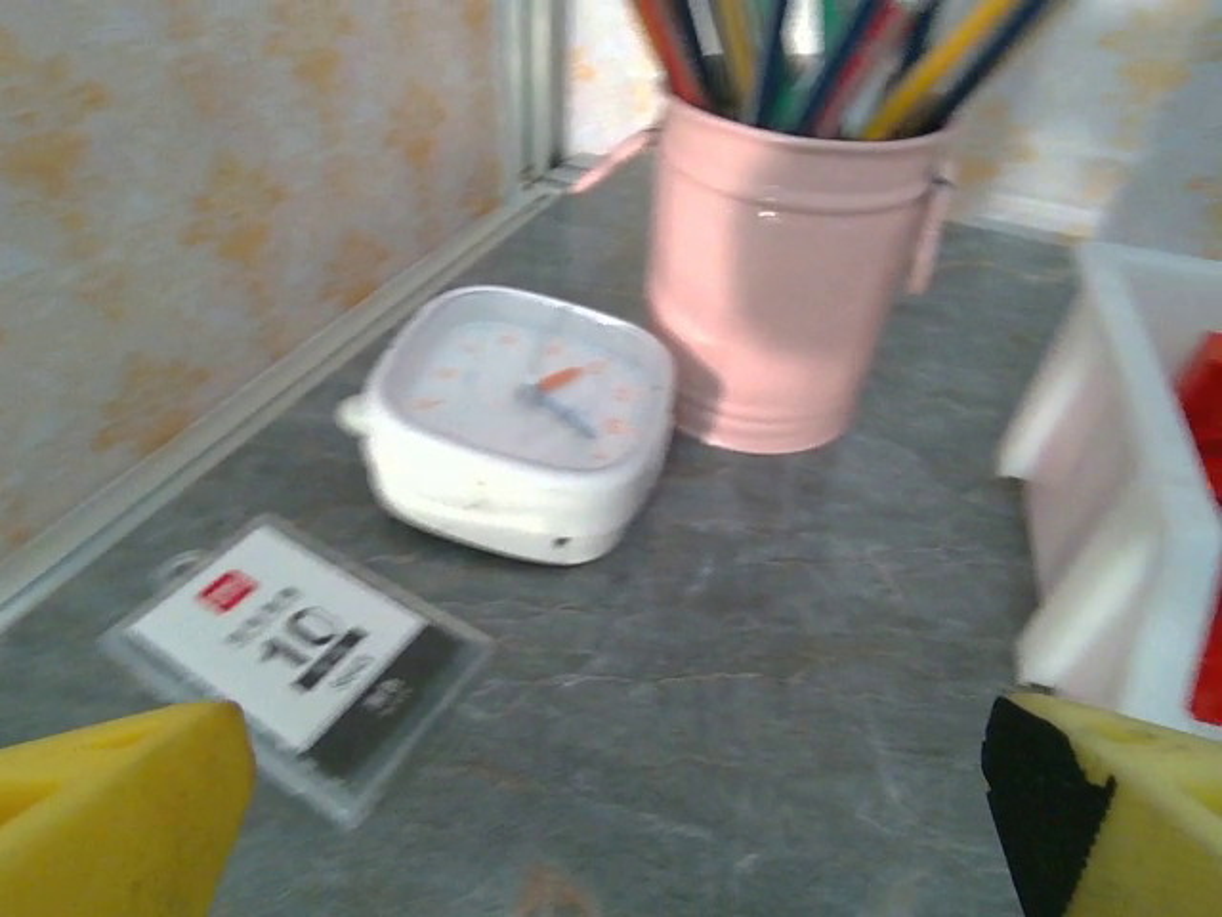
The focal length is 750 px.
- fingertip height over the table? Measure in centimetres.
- About 9 centimeters.
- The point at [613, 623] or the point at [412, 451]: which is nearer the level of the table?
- The point at [613, 623].
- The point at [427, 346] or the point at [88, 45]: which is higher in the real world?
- The point at [88, 45].
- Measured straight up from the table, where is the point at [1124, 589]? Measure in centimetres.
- About 5 centimeters.
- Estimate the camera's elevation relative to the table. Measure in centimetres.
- About 18 centimeters.
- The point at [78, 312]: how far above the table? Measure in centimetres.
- About 3 centimeters.
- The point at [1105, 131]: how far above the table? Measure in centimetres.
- About 6 centimeters.
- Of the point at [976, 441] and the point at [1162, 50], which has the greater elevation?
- The point at [1162, 50].
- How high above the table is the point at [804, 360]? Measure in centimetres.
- About 4 centimeters.
